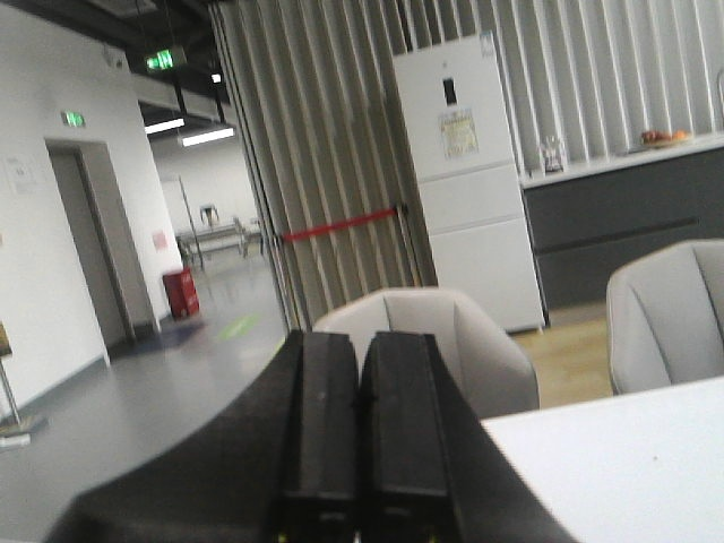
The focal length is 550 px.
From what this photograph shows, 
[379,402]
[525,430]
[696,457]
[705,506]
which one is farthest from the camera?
[525,430]

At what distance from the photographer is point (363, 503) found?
71 mm

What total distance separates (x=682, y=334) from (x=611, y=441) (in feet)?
1.274

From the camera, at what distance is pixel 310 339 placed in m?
0.108

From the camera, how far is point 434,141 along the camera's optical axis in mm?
3262

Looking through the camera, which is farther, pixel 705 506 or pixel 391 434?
pixel 705 506

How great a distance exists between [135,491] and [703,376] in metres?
1.190

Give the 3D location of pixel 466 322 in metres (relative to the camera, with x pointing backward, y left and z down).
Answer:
(-1.176, -0.220, 0.162)

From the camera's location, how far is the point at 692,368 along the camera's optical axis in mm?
1039

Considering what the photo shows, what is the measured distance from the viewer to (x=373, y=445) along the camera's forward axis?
0.258 ft

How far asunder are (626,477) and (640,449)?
6.9 centimetres

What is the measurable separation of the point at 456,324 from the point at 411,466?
1138mm

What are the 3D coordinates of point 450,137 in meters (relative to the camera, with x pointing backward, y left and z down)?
(-3.246, -0.513, -0.638)

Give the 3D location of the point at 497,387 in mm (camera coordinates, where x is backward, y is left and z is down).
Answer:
(-1116, -269, 283)

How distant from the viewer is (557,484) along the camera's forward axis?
711mm

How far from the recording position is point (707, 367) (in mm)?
1040

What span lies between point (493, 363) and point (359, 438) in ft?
3.569

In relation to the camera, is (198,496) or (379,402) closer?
(198,496)

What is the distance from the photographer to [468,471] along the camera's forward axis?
75 millimetres

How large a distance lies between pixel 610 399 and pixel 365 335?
506 mm

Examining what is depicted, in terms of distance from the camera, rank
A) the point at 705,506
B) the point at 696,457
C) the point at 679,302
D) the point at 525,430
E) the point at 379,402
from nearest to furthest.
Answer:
the point at 379,402 < the point at 705,506 < the point at 696,457 < the point at 525,430 < the point at 679,302

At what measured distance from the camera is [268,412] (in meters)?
0.084

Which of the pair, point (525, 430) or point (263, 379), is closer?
point (263, 379)
